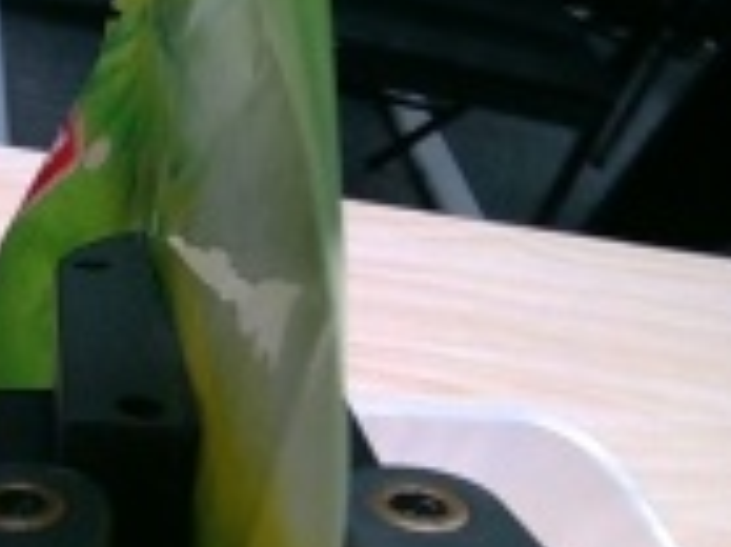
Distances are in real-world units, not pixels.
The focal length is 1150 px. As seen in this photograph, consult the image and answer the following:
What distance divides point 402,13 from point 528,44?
14.9cm

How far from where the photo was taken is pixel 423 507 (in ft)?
0.268

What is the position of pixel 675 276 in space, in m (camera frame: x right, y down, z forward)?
(0.146, 0.002, 0.617)

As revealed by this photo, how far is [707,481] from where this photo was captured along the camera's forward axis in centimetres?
49.9

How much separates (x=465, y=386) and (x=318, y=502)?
40.7cm

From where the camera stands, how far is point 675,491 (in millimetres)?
483

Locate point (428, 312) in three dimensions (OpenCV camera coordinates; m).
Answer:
(0.024, 0.017, 0.499)

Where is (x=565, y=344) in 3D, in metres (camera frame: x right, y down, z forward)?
(0.082, 0.031, 0.526)

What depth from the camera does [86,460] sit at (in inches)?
3.22

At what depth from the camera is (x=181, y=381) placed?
88 mm

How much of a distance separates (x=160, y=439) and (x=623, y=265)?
1.753ft

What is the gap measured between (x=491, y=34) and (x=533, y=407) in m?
0.826

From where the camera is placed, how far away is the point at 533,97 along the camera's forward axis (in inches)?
48.94

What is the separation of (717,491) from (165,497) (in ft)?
1.456

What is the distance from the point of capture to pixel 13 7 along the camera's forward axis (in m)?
1.667

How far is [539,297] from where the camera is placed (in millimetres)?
545

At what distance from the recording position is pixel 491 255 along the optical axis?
1.824ft
